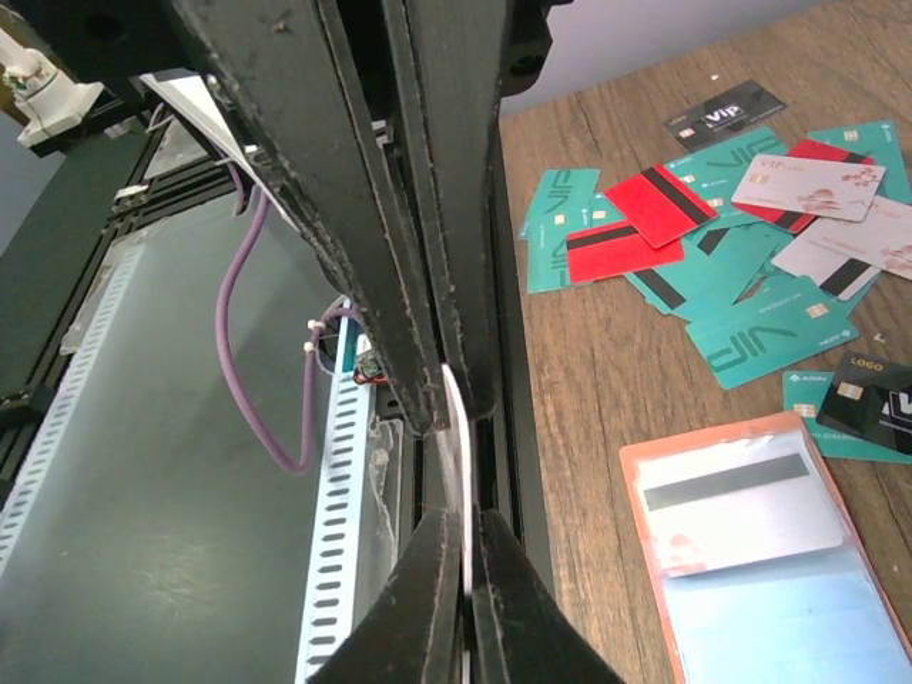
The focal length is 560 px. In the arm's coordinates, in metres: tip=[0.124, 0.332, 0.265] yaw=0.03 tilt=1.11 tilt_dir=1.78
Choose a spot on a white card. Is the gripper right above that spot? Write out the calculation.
White card: pixel (790, 184)
Going straight down, the gripper lands at: (462, 542)
Error right in the picture ≈ 0.174 m
Error up in the picture ≈ 0.314 m
Picture right, in the arm's axes = (cos(yaw), sin(yaw)) = (cos(0.03), sin(0.03)) = (1.000, 0.030)
Picture up, in the arm's axes = (-sin(yaw), cos(yaw)) = (-0.030, 1.000)
Move = error right * picture right + error up * picture up = 0.174 * (1.000, 0.030) + 0.314 * (-0.030, 1.000) = (0.165, 0.319) m
New position = tip + move = (0.124, 0.332) + (0.165, 0.319) = (0.289, 0.651) m
Length of the move = sqrt(0.165^2 + 0.319^2) = 0.359 m
Lined up (within 0.02 m)? 0.359 >= 0.02, so no
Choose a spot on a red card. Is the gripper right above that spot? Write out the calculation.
Red card: pixel (657, 203)
Going straight down, the gripper lands at: (462, 542)
Error right in the picture ≈ 0.083 m
Error up in the picture ≈ 0.332 m
Picture right, in the arm's axes = (cos(yaw), sin(yaw)) = (cos(0.03), sin(0.03)) = (1.000, 0.030)
Picture up, in the arm's axes = (-sin(yaw), cos(yaw)) = (-0.030, 1.000)
Move = error right * picture right + error up * picture up = 0.083 * (1.000, 0.030) + 0.332 * (-0.030, 1.000) = (0.073, 0.334) m
New position = tip + move = (0.124, 0.332) + (0.073, 0.334) = (0.197, 0.666) m
Length of the move = sqrt(0.073^2 + 0.334^2) = 0.342 m
Lined up (within 0.02 m)? 0.342 >= 0.02, so no
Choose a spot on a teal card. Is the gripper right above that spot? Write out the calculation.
Teal card: pixel (805, 388)
Going straight down, the gripper lands at: (462, 542)
Error right in the picture ≈ 0.132 m
Error up in the picture ≈ 0.149 m
Picture right, in the arm's axes = (cos(yaw), sin(yaw)) = (cos(0.03), sin(0.03)) = (1.000, 0.030)
Picture up, in the arm's axes = (-sin(yaw), cos(yaw)) = (-0.030, 1.000)
Move = error right * picture right + error up * picture up = 0.132 * (1.000, 0.030) + 0.149 * (-0.030, 1.000) = (0.128, 0.153) m
New position = tip + move = (0.124, 0.332) + (0.128, 0.153) = (0.252, 0.485) m
Length of the move = sqrt(0.128^2 + 0.153^2) = 0.199 m
Lined up (within 0.02 m)? 0.199 >= 0.02, so no
